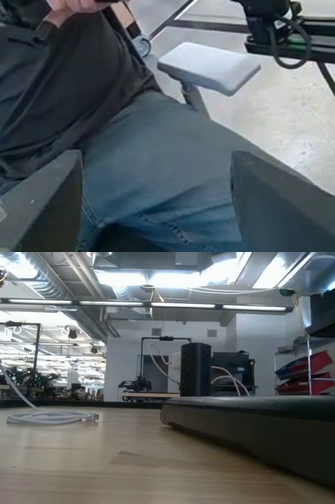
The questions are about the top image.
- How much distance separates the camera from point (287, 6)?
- It's roughly 56.1 cm from the lens.
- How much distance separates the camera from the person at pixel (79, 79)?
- It's roughly 71.5 cm from the lens.
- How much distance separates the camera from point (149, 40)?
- It's roughly 256.9 cm from the lens.
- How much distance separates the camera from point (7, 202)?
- It's roughly 7.1 cm from the lens.
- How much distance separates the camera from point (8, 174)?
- It's roughly 71.1 cm from the lens.
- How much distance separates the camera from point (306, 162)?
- It's roughly 134.2 cm from the lens.
